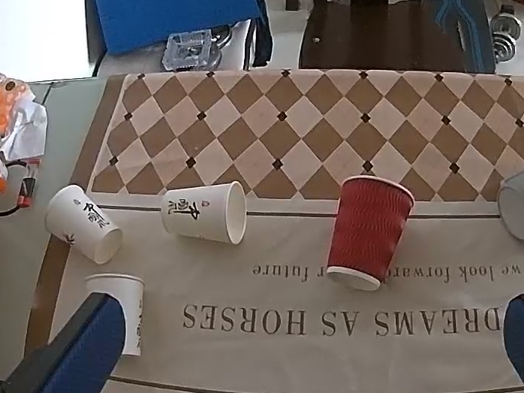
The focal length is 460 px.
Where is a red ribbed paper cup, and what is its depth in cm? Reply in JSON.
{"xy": [373, 206], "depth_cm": 51.3}
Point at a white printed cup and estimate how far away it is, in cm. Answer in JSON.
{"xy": [118, 280], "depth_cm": 46.9}
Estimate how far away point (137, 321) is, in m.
0.471
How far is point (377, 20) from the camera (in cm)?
135.1
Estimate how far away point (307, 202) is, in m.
0.597
